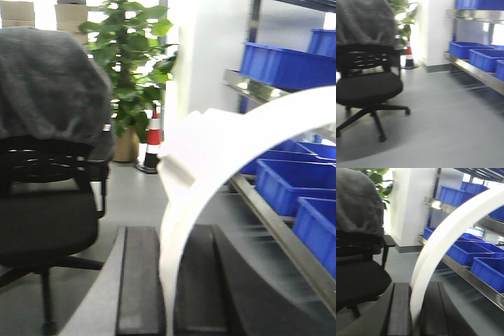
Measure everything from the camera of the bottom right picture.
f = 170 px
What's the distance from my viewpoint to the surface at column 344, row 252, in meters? 1.37 metres.
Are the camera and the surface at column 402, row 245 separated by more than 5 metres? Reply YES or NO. NO
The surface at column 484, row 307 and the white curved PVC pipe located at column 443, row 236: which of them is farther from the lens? The more distant is the surface at column 484, row 307.
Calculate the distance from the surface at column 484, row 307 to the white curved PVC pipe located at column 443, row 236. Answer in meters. That's roughly 1.91 metres.
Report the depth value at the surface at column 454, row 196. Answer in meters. About 1.72 metres.
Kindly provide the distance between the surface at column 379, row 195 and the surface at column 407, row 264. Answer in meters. 1.09 metres or so.
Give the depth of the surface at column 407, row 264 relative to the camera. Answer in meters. That's 2.25 metres.
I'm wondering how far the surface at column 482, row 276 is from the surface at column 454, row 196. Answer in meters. It comes to 0.80 metres.
